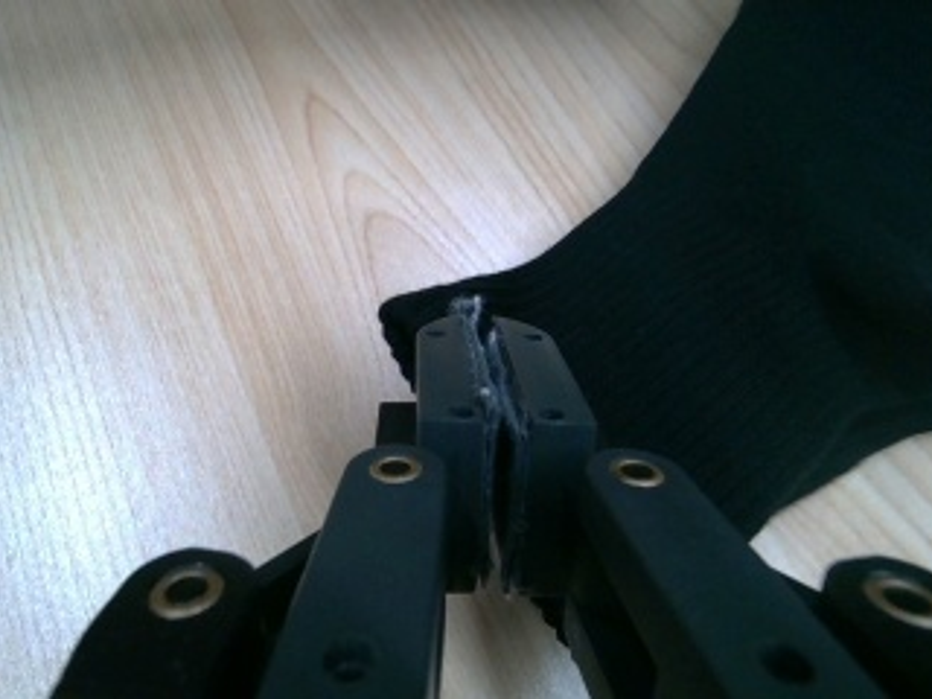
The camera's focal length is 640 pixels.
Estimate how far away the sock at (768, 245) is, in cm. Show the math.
Actual size ≈ 10.4 cm
Edge pixels: (671, 129), (923, 430)
Apparent size = √((923 − 671)² + (430 − 129)²) = 393 px
Depth = focal length × actual size ÷ apparent size = 640 × 10.4 ÷ 393 = 16.9 cm
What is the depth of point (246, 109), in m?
0.18
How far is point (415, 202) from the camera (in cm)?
16.9
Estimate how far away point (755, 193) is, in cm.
17.9
